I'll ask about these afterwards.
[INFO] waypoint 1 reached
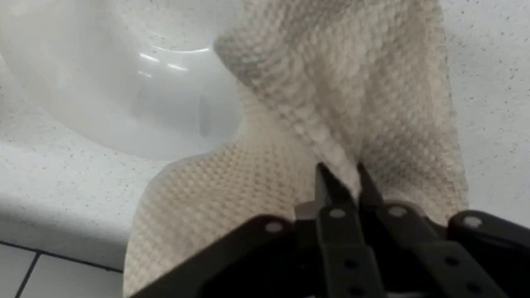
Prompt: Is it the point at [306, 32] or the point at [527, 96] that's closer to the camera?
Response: The point at [306, 32]

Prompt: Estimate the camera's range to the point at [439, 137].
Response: ~16.8 centimeters

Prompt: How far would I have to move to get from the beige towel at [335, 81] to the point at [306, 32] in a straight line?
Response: ~2.0 centimeters

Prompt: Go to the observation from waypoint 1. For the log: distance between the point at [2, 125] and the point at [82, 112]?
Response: ~12.7 centimeters

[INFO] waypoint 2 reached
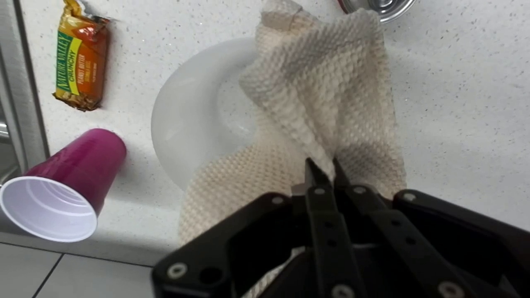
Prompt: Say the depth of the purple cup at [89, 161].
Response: ~33.5 centimeters

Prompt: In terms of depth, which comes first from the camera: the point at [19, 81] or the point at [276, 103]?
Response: The point at [276, 103]

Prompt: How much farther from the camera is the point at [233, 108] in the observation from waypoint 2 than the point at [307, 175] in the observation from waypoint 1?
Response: 20.2 centimeters

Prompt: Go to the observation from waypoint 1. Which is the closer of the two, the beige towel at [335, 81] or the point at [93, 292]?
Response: The beige towel at [335, 81]

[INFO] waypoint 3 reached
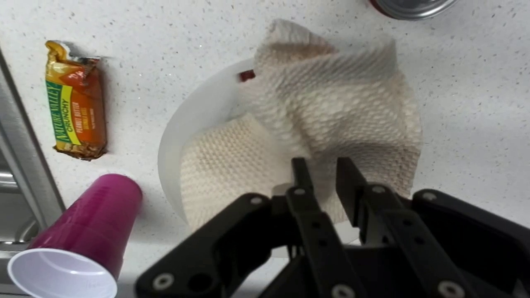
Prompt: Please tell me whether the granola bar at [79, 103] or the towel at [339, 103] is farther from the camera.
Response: The granola bar

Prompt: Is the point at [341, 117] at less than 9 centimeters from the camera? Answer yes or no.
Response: No

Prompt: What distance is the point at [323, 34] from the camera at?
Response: ~26.3 centimeters

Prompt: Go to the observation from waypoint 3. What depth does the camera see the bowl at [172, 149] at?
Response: ~22.4 centimeters

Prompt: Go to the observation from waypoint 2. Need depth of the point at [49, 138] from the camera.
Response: ~39.9 centimeters

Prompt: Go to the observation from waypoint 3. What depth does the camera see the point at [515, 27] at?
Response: ~25.8 centimeters

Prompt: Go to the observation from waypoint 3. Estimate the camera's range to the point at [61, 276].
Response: ~31.3 centimeters

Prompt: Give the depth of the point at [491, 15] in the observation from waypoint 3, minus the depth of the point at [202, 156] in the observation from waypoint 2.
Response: -11.6 centimeters

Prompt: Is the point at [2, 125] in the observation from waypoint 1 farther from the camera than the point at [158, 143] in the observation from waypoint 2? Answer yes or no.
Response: Yes

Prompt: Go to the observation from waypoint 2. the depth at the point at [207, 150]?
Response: ~37.1 centimeters

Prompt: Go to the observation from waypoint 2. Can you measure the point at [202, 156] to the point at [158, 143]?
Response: ~7.6 centimeters

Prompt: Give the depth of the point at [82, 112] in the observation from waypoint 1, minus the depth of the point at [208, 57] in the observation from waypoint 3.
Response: 8.8 centimeters

